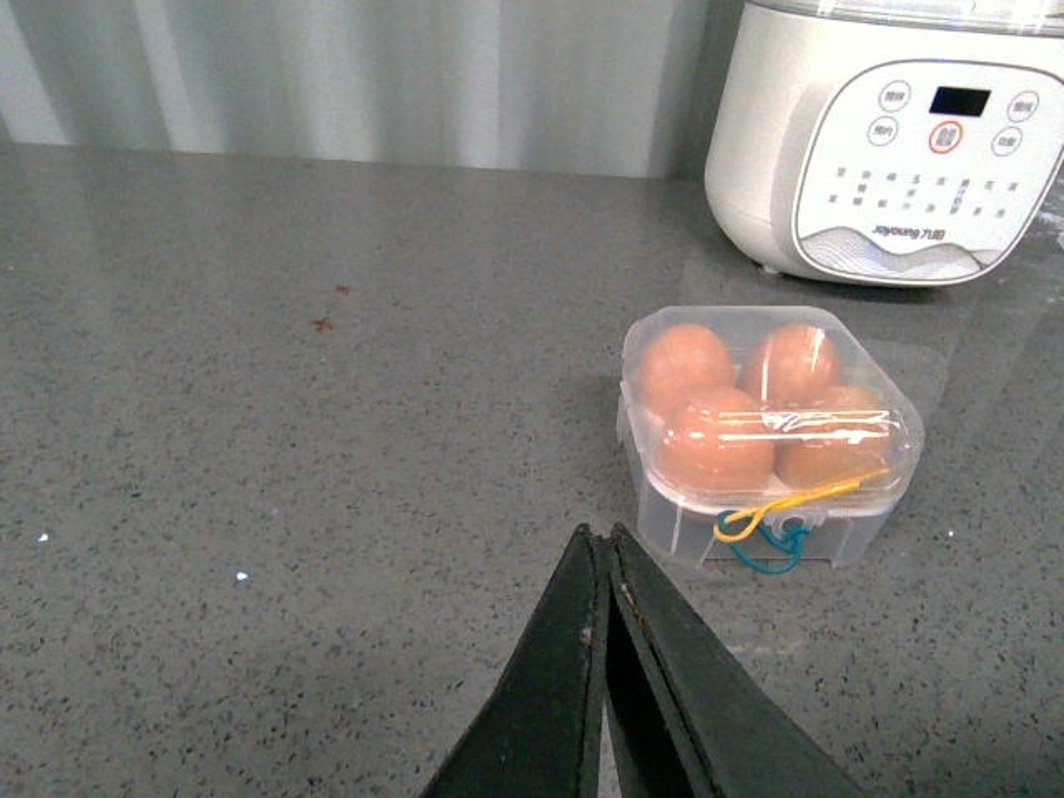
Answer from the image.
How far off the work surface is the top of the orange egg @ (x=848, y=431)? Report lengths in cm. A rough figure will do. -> It reaches 6 cm.
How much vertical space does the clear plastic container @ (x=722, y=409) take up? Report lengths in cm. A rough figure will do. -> Its top is 6 cm up.
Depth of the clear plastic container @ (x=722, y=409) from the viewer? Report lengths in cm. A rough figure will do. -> It's roughly 23 cm from the lens.
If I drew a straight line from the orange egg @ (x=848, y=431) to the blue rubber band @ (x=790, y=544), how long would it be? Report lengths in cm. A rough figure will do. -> Looks like 5 cm.
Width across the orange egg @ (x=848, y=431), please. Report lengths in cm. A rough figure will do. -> That'd be about 4 cm.
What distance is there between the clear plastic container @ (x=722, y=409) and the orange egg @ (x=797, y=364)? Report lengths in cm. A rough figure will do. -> Around 6 cm, point to point.
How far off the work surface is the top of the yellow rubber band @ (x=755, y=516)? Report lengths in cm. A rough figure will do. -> Its top is 5 cm up.
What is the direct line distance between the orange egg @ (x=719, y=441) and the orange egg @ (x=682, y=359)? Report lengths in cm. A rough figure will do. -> Straight line: 5 cm.
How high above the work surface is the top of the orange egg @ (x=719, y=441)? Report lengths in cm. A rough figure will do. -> It reaches 6 cm.
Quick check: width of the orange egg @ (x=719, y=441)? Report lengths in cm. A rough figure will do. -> My estimate is 4 cm.
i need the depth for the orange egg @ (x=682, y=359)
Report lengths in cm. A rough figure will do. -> It's about 26 cm away.
